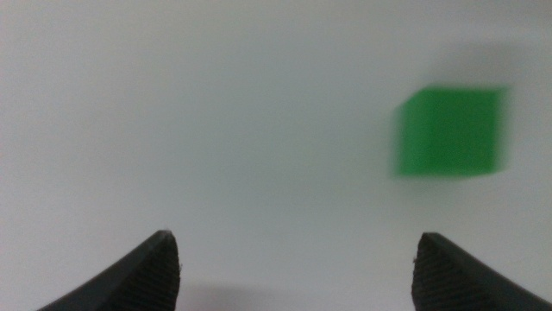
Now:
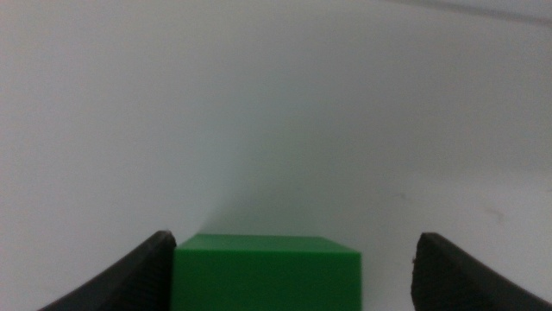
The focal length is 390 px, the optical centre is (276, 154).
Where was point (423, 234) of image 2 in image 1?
on the gripper
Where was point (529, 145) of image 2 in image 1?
out of view
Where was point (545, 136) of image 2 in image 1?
out of view
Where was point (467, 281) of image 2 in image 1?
on the gripper
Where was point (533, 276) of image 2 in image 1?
out of view
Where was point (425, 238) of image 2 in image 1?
on the gripper
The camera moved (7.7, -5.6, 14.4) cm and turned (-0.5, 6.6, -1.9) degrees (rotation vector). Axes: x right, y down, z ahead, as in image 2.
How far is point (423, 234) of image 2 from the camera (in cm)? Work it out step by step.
Match in image 1: it moves with the camera, so can't triangulate
Depth by eye ~ 11.7 cm
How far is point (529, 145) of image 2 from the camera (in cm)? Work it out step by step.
Match in image 1: out of view, so can't triangulate
Depth by eye ~ 17.9 cm
